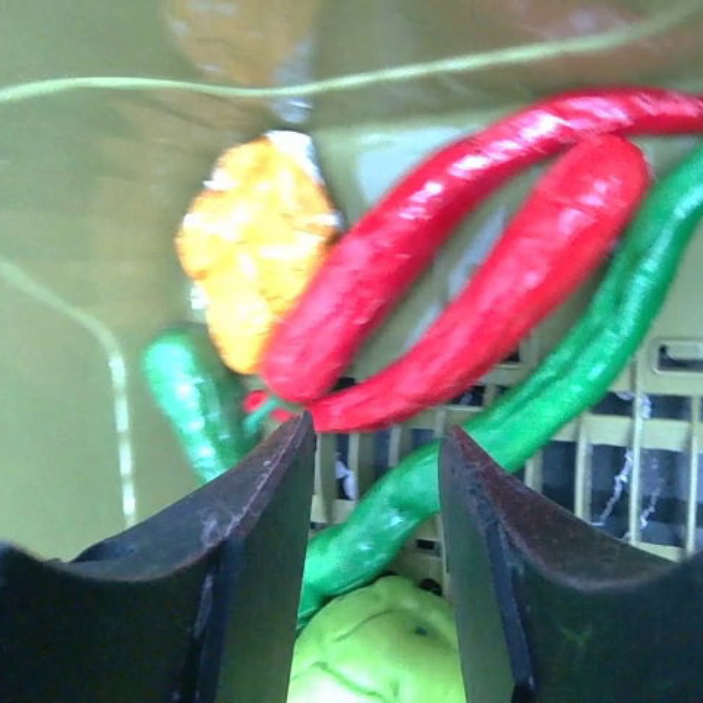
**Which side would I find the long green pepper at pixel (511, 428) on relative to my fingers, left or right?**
Pretty sure it's right.

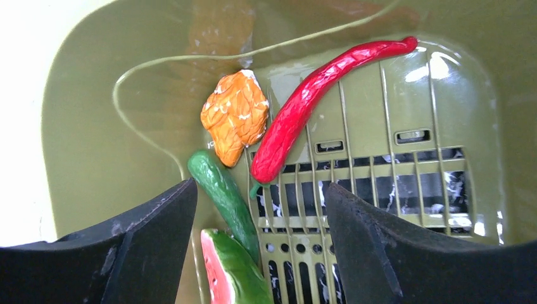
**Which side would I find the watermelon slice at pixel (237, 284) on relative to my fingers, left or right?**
Pretty sure it's left.

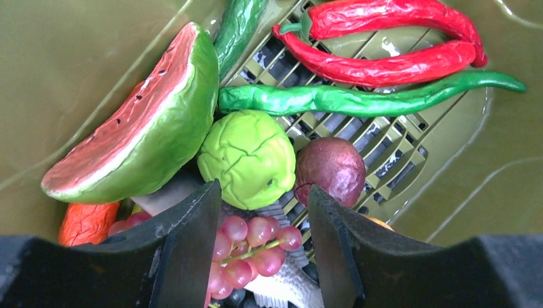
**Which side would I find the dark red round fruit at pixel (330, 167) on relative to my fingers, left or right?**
Pretty sure it's right.

